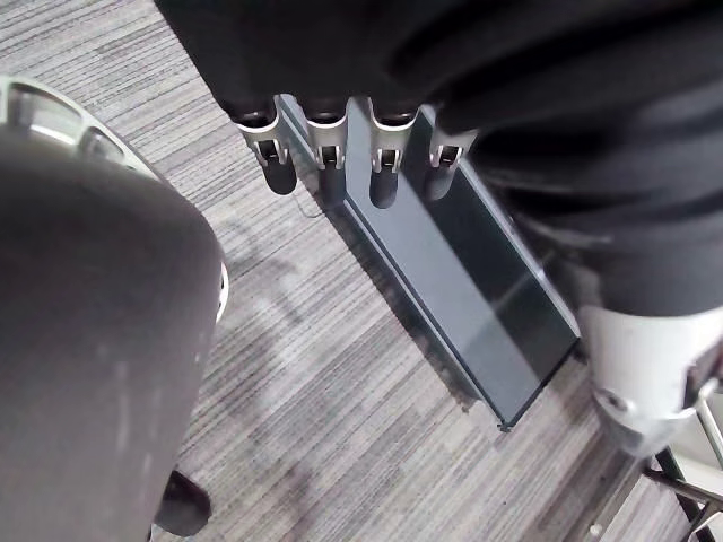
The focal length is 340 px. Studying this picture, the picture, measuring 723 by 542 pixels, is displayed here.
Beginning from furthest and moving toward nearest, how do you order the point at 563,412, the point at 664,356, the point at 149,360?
the point at 563,412 → the point at 149,360 → the point at 664,356

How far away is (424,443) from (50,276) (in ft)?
2.268

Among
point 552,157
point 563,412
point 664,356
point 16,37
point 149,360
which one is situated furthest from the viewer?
point 563,412

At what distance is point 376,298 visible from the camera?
659mm

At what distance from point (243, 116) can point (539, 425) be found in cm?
88.3

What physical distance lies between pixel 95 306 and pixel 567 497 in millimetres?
1016

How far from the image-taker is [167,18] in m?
0.067

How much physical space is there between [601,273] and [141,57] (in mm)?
707

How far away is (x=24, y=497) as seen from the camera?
0.075m

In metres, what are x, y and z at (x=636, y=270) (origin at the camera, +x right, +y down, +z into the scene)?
(0.056, -0.002, 0.073)

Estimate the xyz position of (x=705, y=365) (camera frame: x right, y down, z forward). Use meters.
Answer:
(0.085, 0.021, 0.086)

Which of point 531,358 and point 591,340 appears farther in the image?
point 531,358

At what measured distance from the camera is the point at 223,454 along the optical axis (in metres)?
0.548

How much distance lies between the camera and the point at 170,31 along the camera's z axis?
0.552 m

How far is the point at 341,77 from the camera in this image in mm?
77

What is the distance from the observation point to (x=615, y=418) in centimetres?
11.0

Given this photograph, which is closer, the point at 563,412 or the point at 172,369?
the point at 172,369

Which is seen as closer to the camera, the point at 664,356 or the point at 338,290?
the point at 664,356

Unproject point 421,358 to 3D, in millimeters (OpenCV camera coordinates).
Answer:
(101, 155, 685)

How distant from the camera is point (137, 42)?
1.749 ft

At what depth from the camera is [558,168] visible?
6.5cm

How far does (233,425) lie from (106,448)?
1.700ft

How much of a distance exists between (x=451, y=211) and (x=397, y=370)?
31.7 cm
